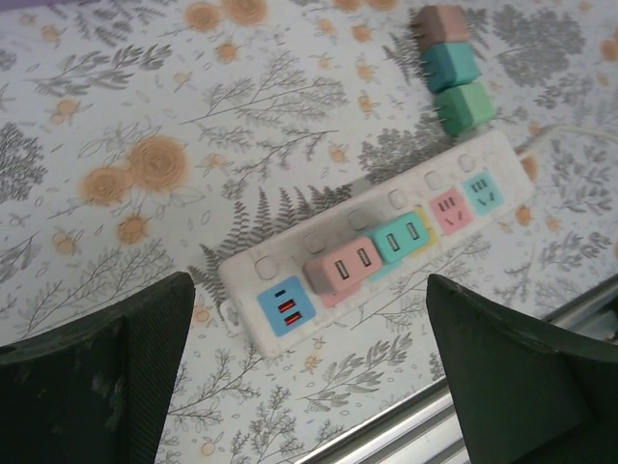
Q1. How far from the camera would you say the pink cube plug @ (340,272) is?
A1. Roughly 243 mm

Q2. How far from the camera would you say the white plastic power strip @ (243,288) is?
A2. Roughly 268 mm

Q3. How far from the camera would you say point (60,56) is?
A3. Roughly 292 mm

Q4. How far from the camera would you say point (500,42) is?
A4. Roughly 431 mm

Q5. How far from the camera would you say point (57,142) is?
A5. Roughly 280 mm

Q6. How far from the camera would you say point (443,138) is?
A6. Roughly 382 mm

